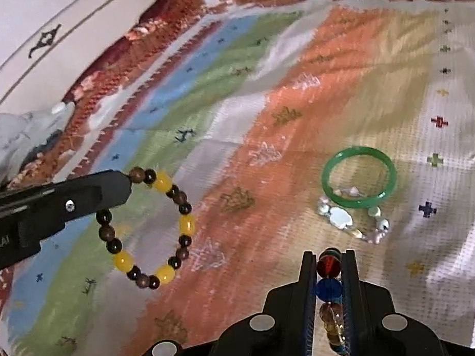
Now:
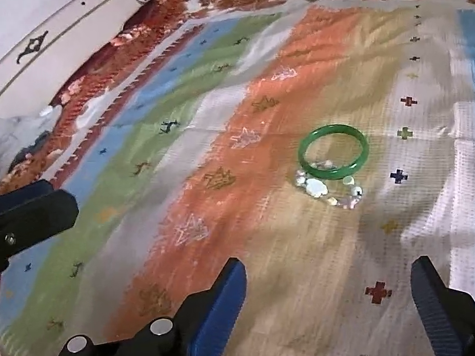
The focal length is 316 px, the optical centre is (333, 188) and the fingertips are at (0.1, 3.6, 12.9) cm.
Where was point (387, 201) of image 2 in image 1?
[414, 237]
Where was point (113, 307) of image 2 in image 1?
[126, 331]
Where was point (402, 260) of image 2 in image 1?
[427, 304]
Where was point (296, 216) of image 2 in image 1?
[318, 248]
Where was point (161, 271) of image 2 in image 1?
[176, 298]
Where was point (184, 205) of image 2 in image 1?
[200, 227]
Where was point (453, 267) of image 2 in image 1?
out of view
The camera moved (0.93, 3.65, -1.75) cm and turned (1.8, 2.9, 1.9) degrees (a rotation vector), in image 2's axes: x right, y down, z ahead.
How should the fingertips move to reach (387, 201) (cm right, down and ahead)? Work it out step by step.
Match in image 1: (414, 237)
Lens distortion: small
Corrected for the turn = (414, 237) rotated by (-1.8, -2.9, -1.9) degrees = (399, 244)
Parallax in y = 244 - 201 = 43 px
Pixels from centre = 244 - 188 = 56 px
Depth = (focal length × move down - pixels from centre × move ahead) / parallax = (316 × 3.65 - 56 × (-1.75)) / 43 = (1153.4 - (-98)) / 43 = 1251.4 / 43 = 29.1 cm
Right of the camera = (x - centre x) × depth / focal length = (387 - 333) × 29.1 / 316 = 5.0 cm
Down from the camera = (y - centre y) × depth / focal length = (201 - 188) × 29.1 / 316 = 1.2 cm
From the fingertips = (right, down, depth) - fingertips = (5.0, 1.2, 29.1) - (0.1, 3.6, 12.9) = (4.9, -2.4, 16.2) cm
If I closed now, would that point be between the fingertips? no
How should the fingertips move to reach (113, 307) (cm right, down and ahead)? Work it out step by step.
Match in image 1: (126, 331)
Lens distortion: too large to triangulate
Depth by eye ≈ 24.1 cm
Right of the camera ≈ -21.9 cm
Down from the camera ≈ 11.8 cm
From the fingertips = (right, down, depth) - fingertips = (-21.9, 11.8, 24.1) - (0.1, 3.6, 12.9) = (-22.0, 8.2, 11.2) cm
If I closed now, would that point be between the fingertips? no
